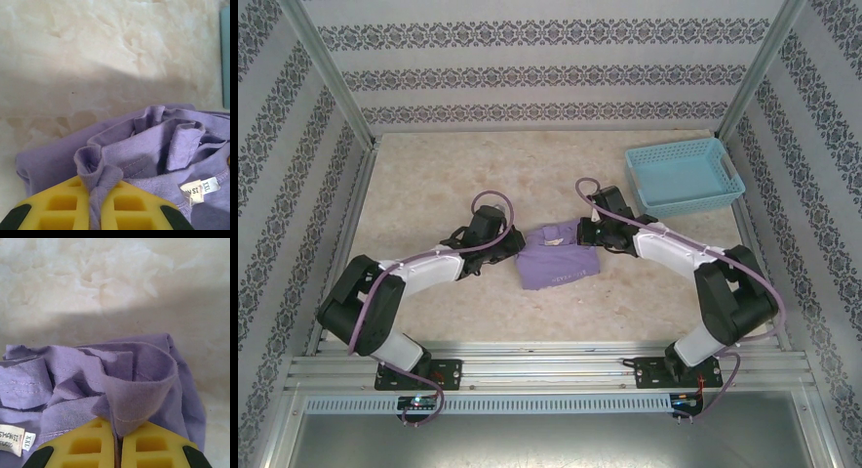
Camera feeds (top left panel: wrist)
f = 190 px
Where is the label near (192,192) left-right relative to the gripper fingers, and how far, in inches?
Right 2.8 inches

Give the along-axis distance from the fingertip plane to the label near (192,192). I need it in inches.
1.1 inches

